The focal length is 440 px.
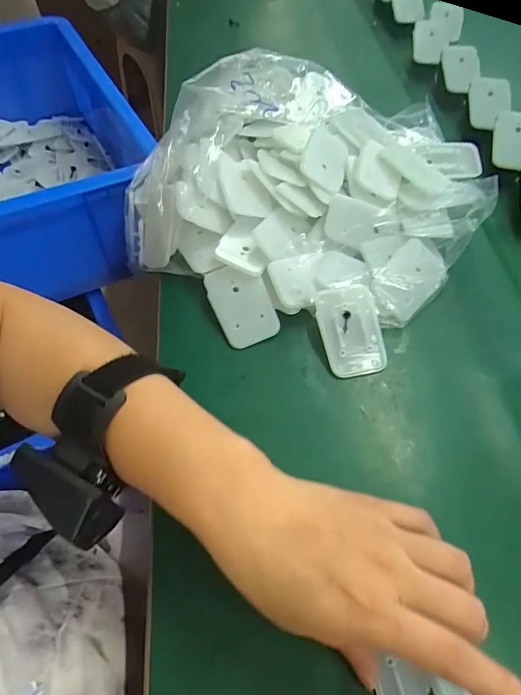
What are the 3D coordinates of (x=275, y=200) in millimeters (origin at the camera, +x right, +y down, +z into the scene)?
(12, -122, 368)

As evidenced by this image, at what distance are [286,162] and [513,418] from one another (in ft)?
0.907

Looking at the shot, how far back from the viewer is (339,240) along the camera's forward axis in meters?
0.367

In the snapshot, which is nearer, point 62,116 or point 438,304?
point 438,304

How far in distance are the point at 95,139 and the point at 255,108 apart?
0.907ft

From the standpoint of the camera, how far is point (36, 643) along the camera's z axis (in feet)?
0.842

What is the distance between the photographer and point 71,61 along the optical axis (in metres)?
0.531

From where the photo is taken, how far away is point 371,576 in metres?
0.198

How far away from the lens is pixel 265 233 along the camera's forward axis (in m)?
0.352

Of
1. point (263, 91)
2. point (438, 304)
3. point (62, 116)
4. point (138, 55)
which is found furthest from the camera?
point (138, 55)

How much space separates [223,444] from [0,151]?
60.4 cm

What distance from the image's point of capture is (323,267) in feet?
1.115

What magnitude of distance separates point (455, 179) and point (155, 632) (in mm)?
414

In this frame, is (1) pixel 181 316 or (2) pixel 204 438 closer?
(2) pixel 204 438

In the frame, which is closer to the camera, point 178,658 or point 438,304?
point 178,658

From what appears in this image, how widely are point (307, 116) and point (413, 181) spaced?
128 millimetres

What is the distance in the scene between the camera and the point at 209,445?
219 mm

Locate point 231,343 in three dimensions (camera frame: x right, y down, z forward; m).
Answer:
(-0.022, -0.003, 0.343)

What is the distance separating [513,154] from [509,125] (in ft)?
0.125

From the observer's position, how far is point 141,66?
109.8 cm

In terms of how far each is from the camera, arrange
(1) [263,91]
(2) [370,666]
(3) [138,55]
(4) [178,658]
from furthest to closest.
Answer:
1. (3) [138,55]
2. (1) [263,91]
3. (4) [178,658]
4. (2) [370,666]

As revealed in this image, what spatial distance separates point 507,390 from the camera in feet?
0.995

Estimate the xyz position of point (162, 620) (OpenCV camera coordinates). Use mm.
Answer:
(-58, 161, 262)
